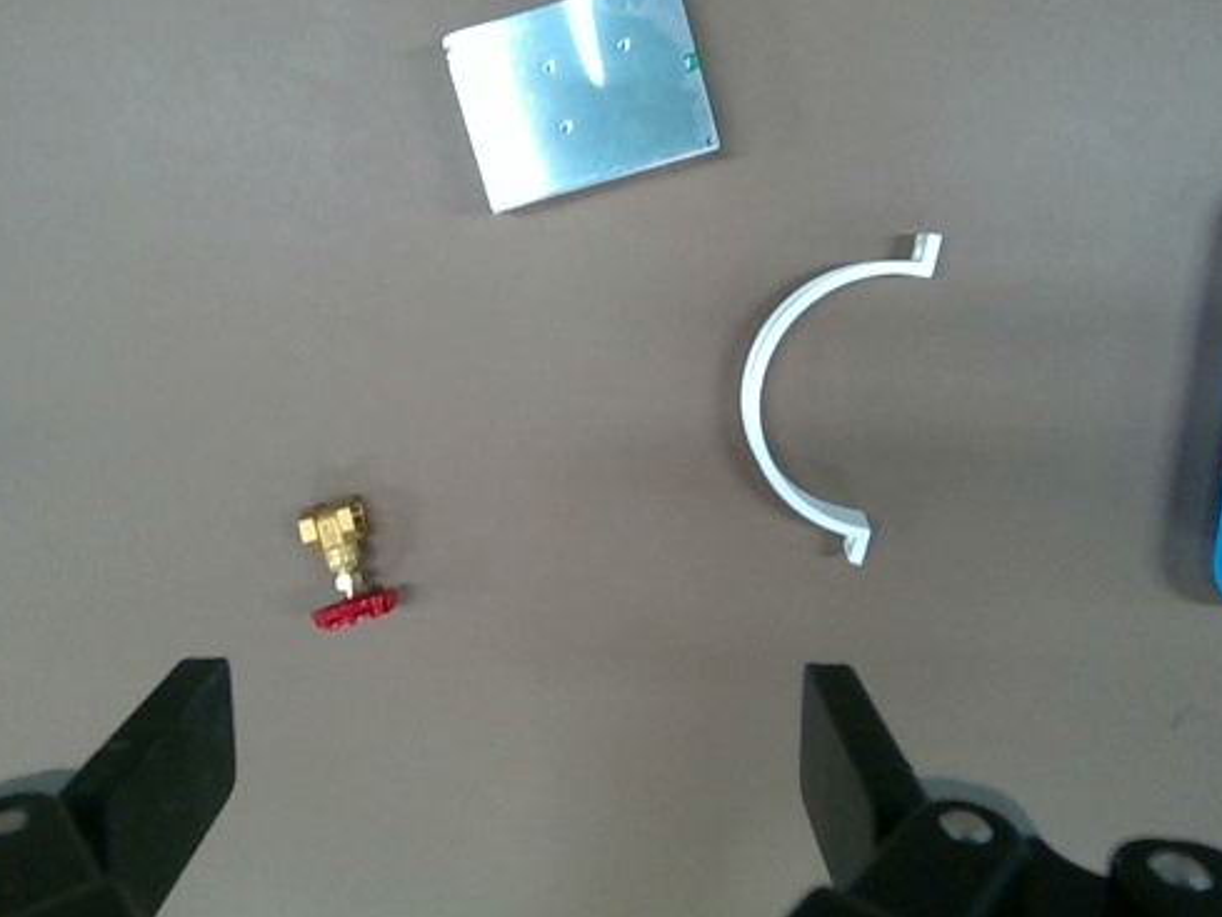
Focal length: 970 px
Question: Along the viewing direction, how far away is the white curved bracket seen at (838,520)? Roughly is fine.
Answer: In this image, the depth of the white curved bracket seen at (838,520) is roughly 57 cm.

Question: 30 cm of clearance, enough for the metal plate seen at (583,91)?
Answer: Yes

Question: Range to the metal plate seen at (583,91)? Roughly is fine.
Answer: From where the picture was taken, the metal plate seen at (583,91) is about 53 cm away.

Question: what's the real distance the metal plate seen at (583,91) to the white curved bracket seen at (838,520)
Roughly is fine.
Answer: Going straight from the metal plate seen at (583,91) to the white curved bracket seen at (838,520) covers 29 cm.

